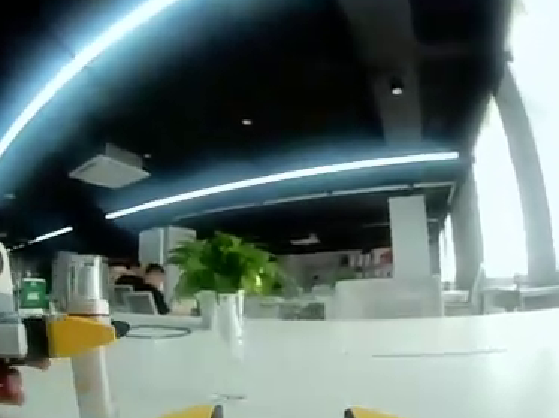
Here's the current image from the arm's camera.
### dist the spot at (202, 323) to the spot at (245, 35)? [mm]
about 2229 mm

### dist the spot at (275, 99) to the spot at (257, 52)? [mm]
about 652 mm

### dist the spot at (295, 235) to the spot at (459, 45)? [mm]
about 4214 mm

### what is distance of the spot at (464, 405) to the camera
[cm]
about 22.9 cm

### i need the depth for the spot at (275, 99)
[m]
about 3.084 m

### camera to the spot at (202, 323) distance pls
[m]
about 0.987 m

